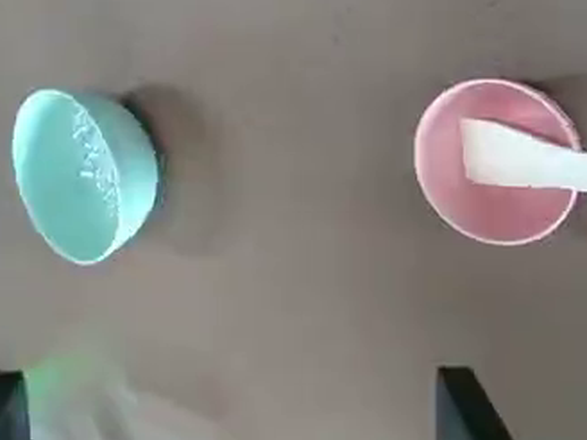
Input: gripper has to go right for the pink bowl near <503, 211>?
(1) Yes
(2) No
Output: (1) Yes
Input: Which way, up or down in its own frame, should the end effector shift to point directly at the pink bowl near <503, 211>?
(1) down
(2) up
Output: (1) down
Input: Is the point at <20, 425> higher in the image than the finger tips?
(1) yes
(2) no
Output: (2) no
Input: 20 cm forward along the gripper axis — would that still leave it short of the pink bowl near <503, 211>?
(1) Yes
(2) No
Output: (1) Yes
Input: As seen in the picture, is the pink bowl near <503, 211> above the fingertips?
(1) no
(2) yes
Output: (2) yes
